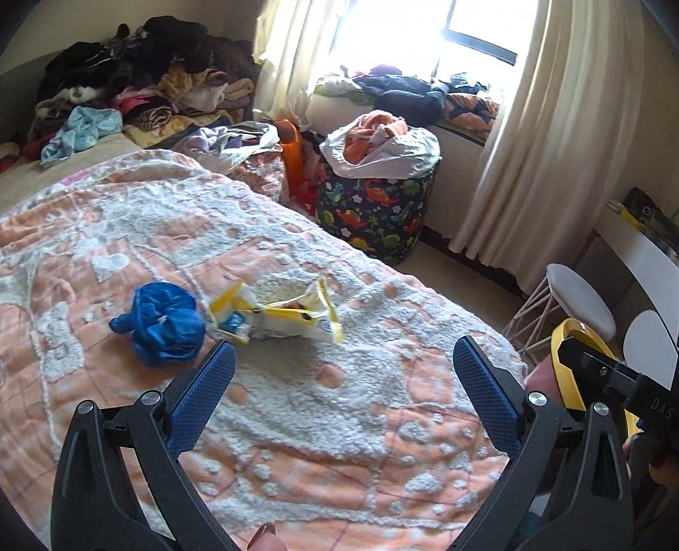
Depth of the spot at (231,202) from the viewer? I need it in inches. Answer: Its depth is about 14.1 inches.
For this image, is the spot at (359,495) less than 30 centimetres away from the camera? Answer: yes
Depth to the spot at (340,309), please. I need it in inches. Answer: The camera is 10.0 inches from the spot at (340,309).
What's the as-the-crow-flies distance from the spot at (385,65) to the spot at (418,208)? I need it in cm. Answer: The distance is about 103.3 centimetres.
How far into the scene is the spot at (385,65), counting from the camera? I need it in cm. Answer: Looks like 127.0 centimetres.
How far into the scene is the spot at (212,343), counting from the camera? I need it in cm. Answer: Maybe 19.3 centimetres.
